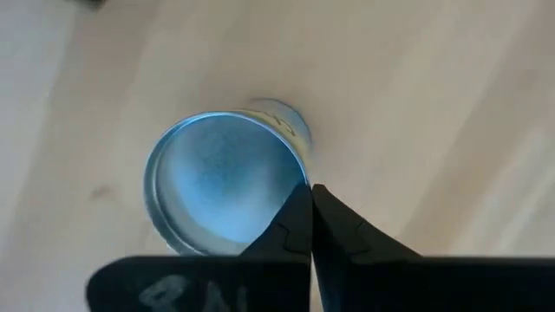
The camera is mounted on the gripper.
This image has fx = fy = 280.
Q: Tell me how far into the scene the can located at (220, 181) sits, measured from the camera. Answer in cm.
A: 11.6 cm
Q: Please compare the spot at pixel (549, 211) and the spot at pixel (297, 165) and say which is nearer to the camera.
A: the spot at pixel (297, 165)
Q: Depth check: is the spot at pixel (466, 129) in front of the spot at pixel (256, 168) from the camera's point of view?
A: no
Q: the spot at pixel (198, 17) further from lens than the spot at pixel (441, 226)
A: no
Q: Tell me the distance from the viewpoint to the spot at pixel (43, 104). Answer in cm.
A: 19.3 cm
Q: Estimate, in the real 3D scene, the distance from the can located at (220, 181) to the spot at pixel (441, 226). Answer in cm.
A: 19.7 cm
